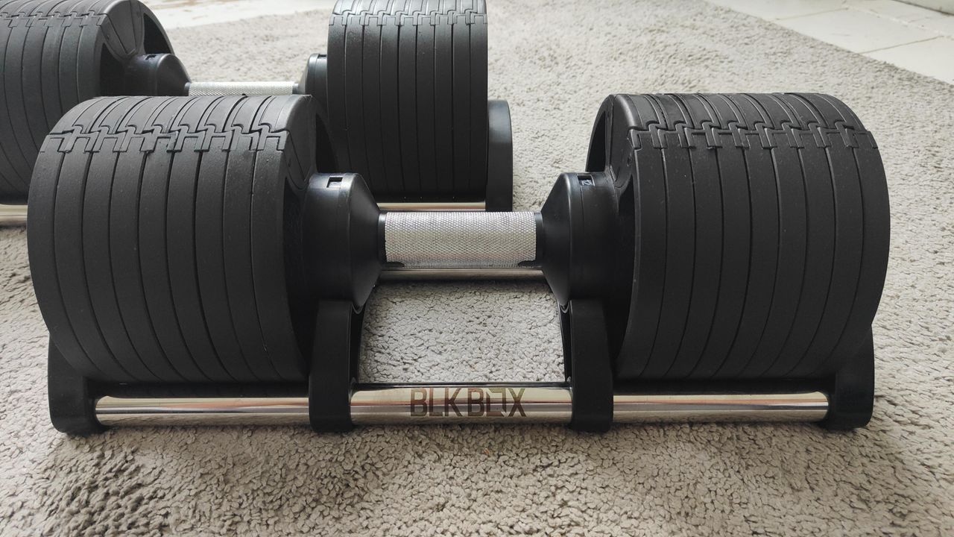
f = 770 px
Which of the metal shaft at (463, 407) and the knurled grip at (459, 239) is the physically bigger object?
Answer:
the metal shaft
How far does the metal shaft at (463, 407) sit from the knurled grip at (459, 239)?
Answer:
~4.3 inches
